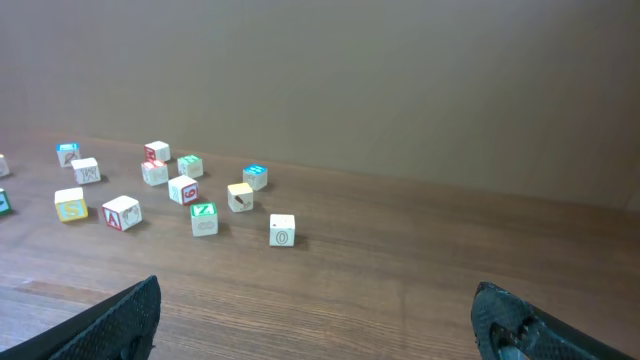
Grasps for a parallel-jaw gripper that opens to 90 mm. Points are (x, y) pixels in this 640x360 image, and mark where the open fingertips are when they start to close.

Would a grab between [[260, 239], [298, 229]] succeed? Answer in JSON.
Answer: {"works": true}

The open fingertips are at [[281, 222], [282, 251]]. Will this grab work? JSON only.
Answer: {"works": true}

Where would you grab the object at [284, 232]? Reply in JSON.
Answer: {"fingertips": [[262, 235], [301, 236]]}

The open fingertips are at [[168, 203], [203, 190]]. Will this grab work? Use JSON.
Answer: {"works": true}

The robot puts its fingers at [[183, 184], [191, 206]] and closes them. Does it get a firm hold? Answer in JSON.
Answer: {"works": true}

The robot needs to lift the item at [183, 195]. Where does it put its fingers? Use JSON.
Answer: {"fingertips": [[162, 197], [205, 192]]}

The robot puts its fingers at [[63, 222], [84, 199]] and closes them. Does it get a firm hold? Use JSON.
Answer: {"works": true}

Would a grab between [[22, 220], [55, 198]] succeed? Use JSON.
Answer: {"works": false, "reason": "misses"}

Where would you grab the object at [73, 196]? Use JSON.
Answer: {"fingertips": [[49, 214], [96, 205]]}

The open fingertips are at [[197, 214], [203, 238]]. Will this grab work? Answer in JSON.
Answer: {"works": true}

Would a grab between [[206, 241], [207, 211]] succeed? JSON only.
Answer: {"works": true}

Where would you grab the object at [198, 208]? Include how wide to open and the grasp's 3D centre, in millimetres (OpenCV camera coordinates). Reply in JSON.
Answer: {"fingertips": [[183, 227], [225, 223]], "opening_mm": 51, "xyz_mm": [-145, 60, 418]}

